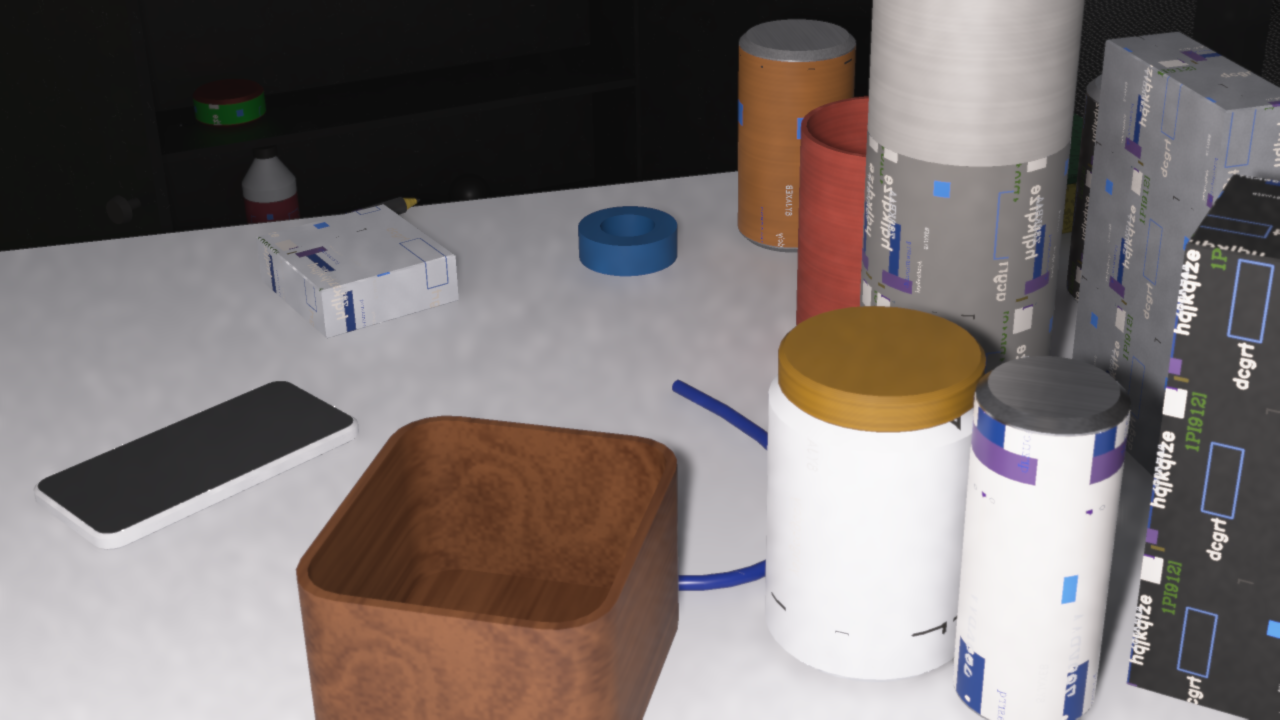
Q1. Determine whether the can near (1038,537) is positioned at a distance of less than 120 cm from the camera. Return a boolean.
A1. True

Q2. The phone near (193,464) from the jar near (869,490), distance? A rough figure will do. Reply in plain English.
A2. They're about 34 cm apart.

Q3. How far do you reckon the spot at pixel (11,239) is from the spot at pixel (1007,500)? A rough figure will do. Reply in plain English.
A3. Looks like 149 cm.

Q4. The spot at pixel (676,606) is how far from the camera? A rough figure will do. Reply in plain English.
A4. Somewhere near 72 cm.

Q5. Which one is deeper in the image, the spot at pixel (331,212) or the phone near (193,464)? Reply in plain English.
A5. Farther: the spot at pixel (331,212)

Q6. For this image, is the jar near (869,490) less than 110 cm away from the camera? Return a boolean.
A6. True

